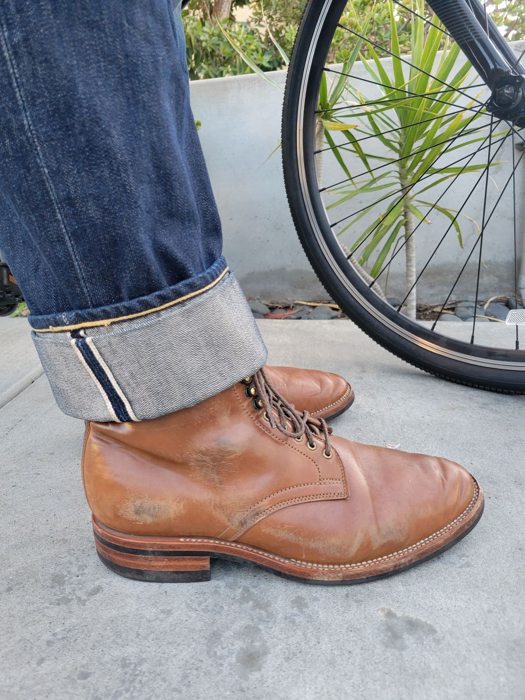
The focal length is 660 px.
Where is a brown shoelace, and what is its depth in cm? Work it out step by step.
Position in the image: (286, 413)
Edge pixels: (244, 379), (331, 449)
Span in the image = sqrt((331 - 244)^2 + (449 - 379)^2) = 112 px
Real span ≈ 8.9 cm
Depth = focal length * real span / span in the image = 660 * 8.9 / 112 = 52.4 cm
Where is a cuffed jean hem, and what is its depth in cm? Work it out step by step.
Position in the image: (155, 358)
Edge pixels: (50, 383), (258, 331)
Span in the image = sqrt((258 - 50)^2 + (383 - 331)^2) = 214 px
Real span ≈ 15.0 cm
Depth = focal length * real span / span in the image = 660 * 15.0 / 214 = 46.3 cm
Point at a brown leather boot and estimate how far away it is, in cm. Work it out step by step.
Position in the image: (264, 493)
Edge pixels: (85, 479), (480, 510)
Span in the image = sqrt((480 - 85)^2 + (510 - 479)^2) = 396 px
Real span ≈ 30.8 cm
Depth = focal length * real span / span in the image = 660 * 30.8 / 396 = 51.3 cm
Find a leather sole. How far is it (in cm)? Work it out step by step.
Position in the image: (202, 550)
Edge pixels: (101, 558), (477, 522)
Span in the image = sqrt((477 - 101)^2 + (558 - 522)^2) = 378 px
Real span ≈ 29.8 cm
Depth = focal length * real span / span in the image = 660 * 29.8 / 378 = 52.0 cm
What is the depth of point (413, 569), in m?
0.528
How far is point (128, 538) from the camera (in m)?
0.520
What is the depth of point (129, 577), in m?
0.529
